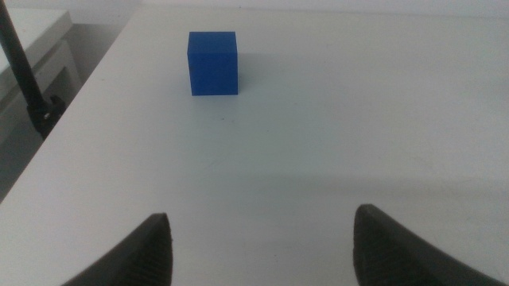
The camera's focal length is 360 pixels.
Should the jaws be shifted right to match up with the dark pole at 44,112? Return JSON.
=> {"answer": false}
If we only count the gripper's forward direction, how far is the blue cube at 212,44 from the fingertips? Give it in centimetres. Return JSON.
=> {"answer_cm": 28.8}
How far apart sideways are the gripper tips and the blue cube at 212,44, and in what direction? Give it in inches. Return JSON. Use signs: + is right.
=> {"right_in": -1.8}
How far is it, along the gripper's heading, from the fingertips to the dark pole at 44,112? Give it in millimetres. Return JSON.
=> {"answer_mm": 342}
